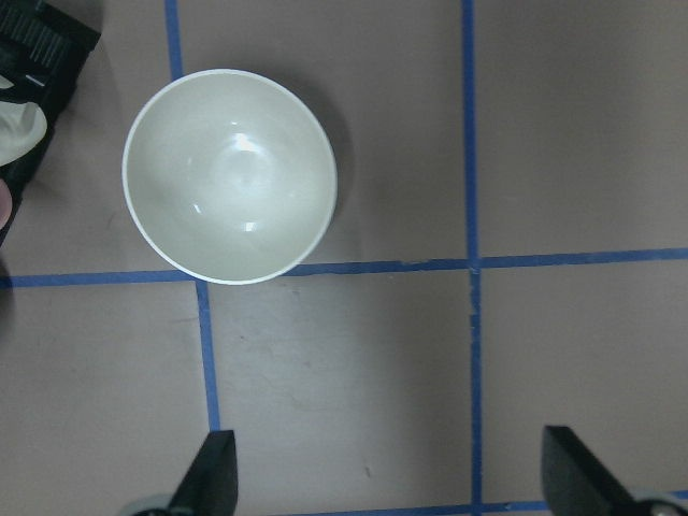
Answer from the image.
1. Can you tell whether the off-white bowl near (230, 169) is broader than 2.4 inches? Yes or no?
yes
